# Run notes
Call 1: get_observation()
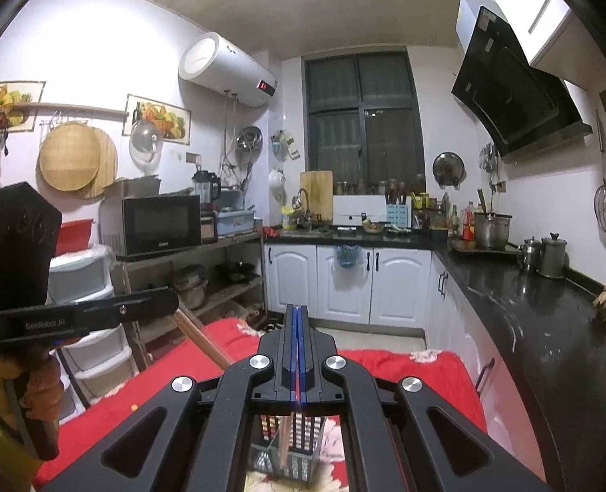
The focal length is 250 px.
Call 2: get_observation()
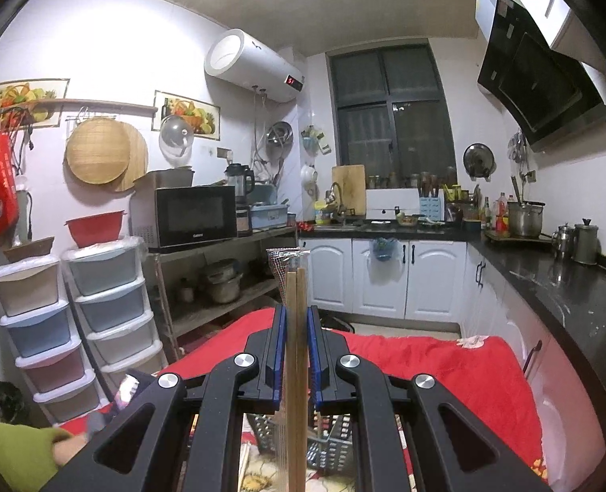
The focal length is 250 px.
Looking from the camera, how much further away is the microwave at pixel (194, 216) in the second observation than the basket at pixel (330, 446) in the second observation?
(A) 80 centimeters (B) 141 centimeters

A

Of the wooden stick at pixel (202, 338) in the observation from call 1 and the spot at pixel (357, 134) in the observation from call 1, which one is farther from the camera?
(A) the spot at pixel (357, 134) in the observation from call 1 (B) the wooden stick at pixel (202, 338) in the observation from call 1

A

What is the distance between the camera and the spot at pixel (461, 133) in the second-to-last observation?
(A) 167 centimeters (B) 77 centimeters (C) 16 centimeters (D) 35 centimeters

A

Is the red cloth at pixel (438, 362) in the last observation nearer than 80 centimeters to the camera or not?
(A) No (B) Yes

B

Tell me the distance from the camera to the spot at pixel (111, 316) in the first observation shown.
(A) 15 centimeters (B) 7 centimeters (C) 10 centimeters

C

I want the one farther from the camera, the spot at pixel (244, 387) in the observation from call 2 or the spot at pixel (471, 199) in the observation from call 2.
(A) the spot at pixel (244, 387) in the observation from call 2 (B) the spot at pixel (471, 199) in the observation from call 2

B

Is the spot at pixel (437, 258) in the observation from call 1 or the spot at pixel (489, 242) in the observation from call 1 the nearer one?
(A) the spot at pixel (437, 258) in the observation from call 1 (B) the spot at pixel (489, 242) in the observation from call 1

B

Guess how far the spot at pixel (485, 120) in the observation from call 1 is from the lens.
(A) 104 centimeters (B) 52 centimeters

A

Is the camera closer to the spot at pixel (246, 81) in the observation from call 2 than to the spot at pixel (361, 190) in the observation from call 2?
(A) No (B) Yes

B

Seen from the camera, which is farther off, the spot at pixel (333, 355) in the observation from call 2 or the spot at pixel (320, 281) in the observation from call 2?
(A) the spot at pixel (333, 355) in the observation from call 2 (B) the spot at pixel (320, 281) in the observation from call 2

B

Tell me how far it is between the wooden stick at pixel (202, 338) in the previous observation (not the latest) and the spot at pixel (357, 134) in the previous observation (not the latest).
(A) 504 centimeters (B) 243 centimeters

B

